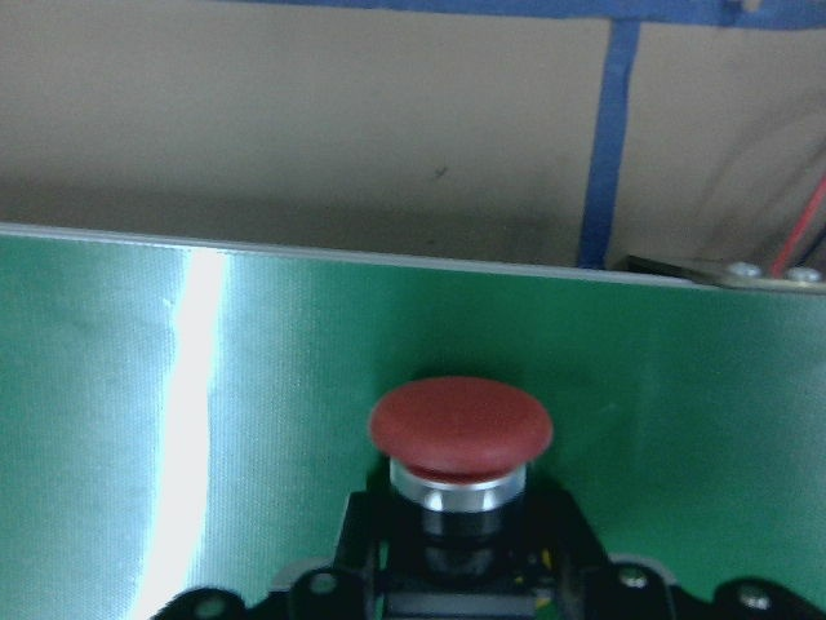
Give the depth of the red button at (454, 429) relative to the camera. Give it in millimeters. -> Looks like 129 millimeters.
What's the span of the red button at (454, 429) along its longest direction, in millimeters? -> close to 41 millimeters
